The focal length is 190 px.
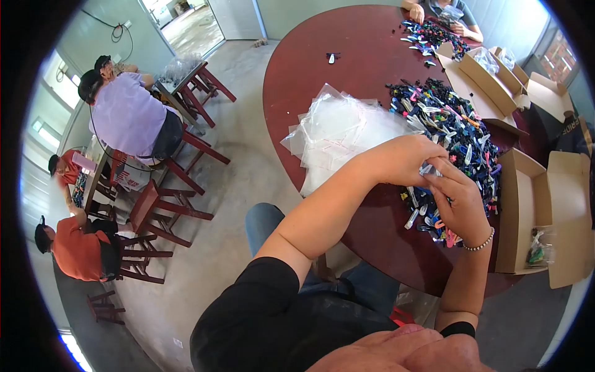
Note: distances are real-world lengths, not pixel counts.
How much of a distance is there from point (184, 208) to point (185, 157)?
0.720 metres

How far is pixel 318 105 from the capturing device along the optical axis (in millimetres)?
418

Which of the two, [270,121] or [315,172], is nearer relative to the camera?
[315,172]

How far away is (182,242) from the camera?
3.785 ft

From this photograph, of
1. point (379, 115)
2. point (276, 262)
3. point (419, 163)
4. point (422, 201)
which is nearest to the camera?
point (419, 163)

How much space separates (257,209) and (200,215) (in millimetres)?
793

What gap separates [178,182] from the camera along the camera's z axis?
1.320m

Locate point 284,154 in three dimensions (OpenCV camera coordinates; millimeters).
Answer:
(-63, -68, 405)

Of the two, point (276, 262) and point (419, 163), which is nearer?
point (419, 163)

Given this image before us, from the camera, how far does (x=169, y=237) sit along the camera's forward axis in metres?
1.052

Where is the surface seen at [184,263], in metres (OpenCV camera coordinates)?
(-0.989, 0.590, 1.118)

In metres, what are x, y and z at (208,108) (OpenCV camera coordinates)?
(-1.066, -0.785, 1.597)

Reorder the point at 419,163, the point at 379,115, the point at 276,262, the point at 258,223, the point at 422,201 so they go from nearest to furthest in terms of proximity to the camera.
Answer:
the point at 419,163
the point at 276,262
the point at 422,201
the point at 379,115
the point at 258,223

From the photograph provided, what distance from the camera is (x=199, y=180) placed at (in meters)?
1.354

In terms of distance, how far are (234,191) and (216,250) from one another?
45.4 centimetres

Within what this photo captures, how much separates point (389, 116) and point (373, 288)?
1.557 ft

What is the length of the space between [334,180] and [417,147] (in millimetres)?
138

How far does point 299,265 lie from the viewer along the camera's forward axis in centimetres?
29.2

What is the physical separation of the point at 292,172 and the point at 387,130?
0.226 metres

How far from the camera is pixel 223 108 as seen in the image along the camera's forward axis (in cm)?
160.8

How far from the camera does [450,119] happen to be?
33.8 centimetres

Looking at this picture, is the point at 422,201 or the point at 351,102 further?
the point at 351,102

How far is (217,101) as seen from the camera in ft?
5.344
